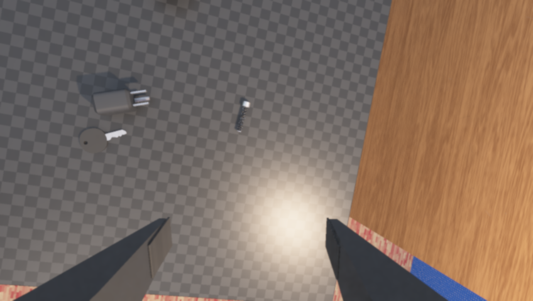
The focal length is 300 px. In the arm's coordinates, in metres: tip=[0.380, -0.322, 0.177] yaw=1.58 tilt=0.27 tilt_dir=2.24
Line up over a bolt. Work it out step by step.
Bolt: pixel (243, 114)
Going straight down, the gripper lands at: (220, 167)
Gap right in the image ~ 0.027 m
Gap up in the image ~ 0.064 m
Image right, in the arm's axes = (cos(yaw), sin(yaw)) = (cos(1.58), sin(1.58)) = (-0.009, 1.000)
Image up, in the arm's axes = (-sin(yaw), cos(yaw)) = (-1.000, -0.009)
Move = gap right * image right + gap up * image up = 0.027 * (-0.009, 1.000) + 0.064 * (-1.000, -0.009) = (-0.064, 0.026) m
Target = tip + move = (0.380, -0.322) + (-0.064, 0.026) = (0.316, -0.296) m
Distance to move = sqrt((-0.064)**2 + 0.026**2) = 0.069 m
Lined up before moving (within 0.02 m)? 0.069 >= 0.02, so no
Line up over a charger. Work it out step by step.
Charger: pixel (117, 101)
Going straight down, the gripper lands at: (220, 167)
Gap right in the image ~ -0.102 m
Gap up in the image ~ 0.073 m
Image right, in the arm's axes = (cos(yaw), sin(yaw)) = (cos(1.58), sin(1.58)) = (-0.009, 1.000)
Image up, in the arm's axes = (-sin(yaw), cos(yaw)) = (-1.000, -0.009)
Move = gap right * image right + gap up * image up = -0.102 * (-0.009, 1.000) + 0.073 * (-1.000, -0.009) = (-0.072, -0.103) m
Target = tip + move = (0.380, -0.322) + (-0.072, -0.103) = (0.308, -0.425) m
Distance to move = sqrt((-0.072)**2 + (-0.103)**2) = 0.126 m
Lined up before moving (within 0.02 m)? 0.126 >= 0.02, so no
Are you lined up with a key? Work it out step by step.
Key: pixel (97, 139)
Going straight down, the gripper lands at: (220, 167)
Gap right in the image ~ -0.132 m
Gap up in the image ~ 0.035 m
Image right, in the arm's axes = (cos(yaw), sin(yaw)) = (cos(1.58), sin(1.58)) = (-0.009, 1.000)
Image up, in the arm's axes = (-sin(yaw), cos(yaw)) = (-1.000, -0.009)
Move = gap right * image right + gap up * image up = -0.132 * (-0.009, 1.000) + 0.035 * (-1.000, -0.009) = (-0.034, -0.132) m
Target = tip + move = (0.380, -0.322) + (-0.034, -0.132) = (0.346, -0.454) m
Distance to move = sqrt((-0.034)**2 + (-0.132)**2) = 0.136 m
Lined up (within 0.02 m)? 0.136 >= 0.02, so no
